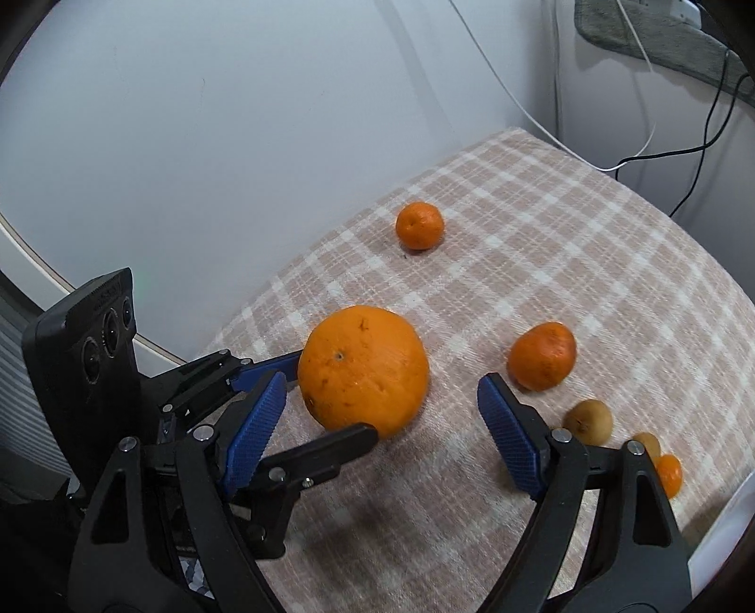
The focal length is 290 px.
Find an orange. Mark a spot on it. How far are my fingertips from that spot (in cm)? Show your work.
Where the fingertips would meet: at (382, 377), depth ≈ 12.9 cm
Orange: at (363, 362), depth ≈ 13.3 cm
Forward = object depth − fingertip depth = 13.3 − 12.9 = 0.4 cm
Right of the fingertips ≈ -0.9 cm
Down from the fingertips ≈ -0.6 cm
Straight-line distance = √(forward² + right² + down²) = √(0.4² + (-0.9)² + (-0.6)²) = 1.2 cm
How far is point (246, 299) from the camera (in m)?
0.27
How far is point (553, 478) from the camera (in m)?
0.05
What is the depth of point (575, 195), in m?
0.21
